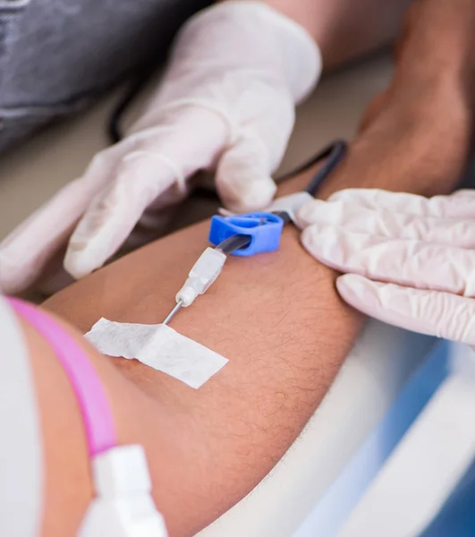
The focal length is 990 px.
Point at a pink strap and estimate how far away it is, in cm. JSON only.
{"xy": [76, 377], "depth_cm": 29.7}
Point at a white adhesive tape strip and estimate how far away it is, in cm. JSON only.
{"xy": [157, 350], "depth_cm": 35.5}
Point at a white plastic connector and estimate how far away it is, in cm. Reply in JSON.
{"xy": [201, 276], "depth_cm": 38.3}
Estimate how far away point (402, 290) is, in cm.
40.4
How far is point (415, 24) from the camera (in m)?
0.547
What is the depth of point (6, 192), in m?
0.500
